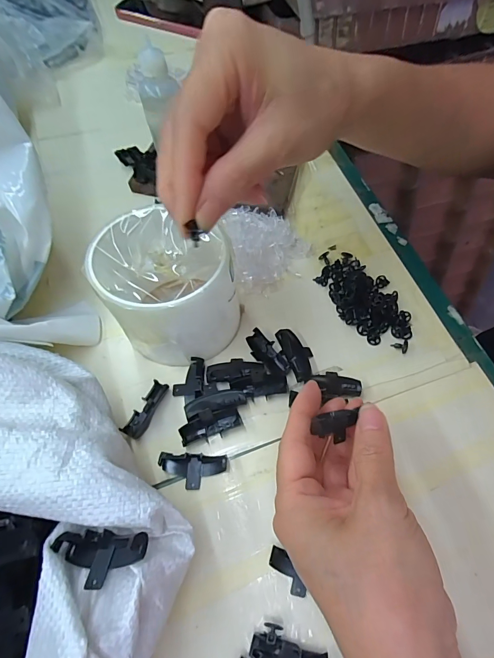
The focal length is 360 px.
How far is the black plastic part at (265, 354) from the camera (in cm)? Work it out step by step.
Edge pixels: (247, 336), (288, 374)
Physical size: about 4.2 cm
Apparent size = sqrt((288 - 247)^2 + (374 - 336)^2) = 56 px
Distance from the camera = focal length * physical size / apparent size = 360 * 4.2 / 56 = 27.0 cm
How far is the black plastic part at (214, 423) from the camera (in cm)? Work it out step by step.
Edge pixels: (179, 434), (239, 413)
Physical size: about 4.3 cm
Apparent size = sqrt((239 - 179)^2 + (434 - 413)^2) = 64 px
Distance from the camera = focal length * physical size / apparent size = 360 * 4.3 / 64 = 24.2 cm
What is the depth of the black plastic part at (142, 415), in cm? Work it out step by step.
Edge pixels: (165, 384), (128, 438)
Physical size: about 4.5 cm
Apparent size = sqrt((165 - 128)^2 + (438 - 384)^2) = 65 px
Distance from the camera = focal length * physical size / apparent size = 360 * 4.5 / 65 = 24.9 cm
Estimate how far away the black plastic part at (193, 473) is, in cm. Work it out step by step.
Edge pixels: (158, 464), (228, 466)
Physical size: about 4.5 cm
Apparent size = sqrt((228 - 158)^2 + (466 - 464)^2) = 70 px
Distance from the camera = focal length * physical size / apparent size = 360 * 4.5 / 70 = 23.1 cm
